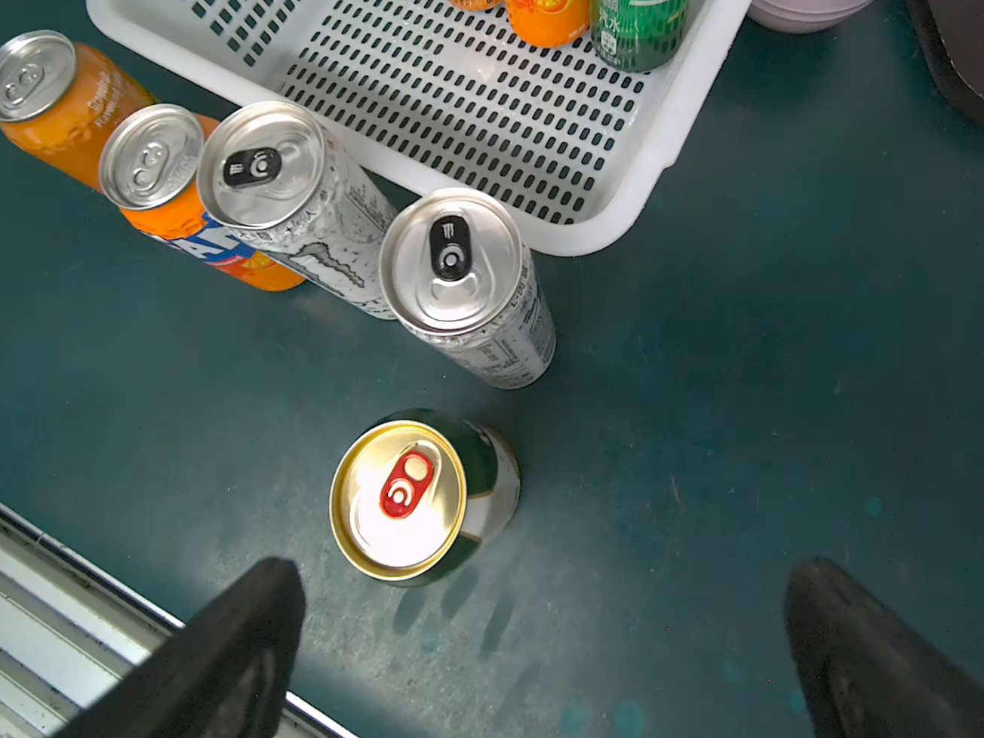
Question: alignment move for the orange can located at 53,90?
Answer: left by 252mm, then up by 62mm

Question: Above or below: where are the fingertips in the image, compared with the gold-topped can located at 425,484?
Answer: below

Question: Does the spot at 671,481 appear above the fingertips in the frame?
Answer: yes

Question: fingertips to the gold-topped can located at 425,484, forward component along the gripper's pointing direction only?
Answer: 84mm

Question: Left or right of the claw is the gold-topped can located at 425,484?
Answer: left

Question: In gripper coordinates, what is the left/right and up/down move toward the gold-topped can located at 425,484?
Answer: left by 43mm, then down by 59mm

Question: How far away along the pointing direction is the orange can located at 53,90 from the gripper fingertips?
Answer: 217mm

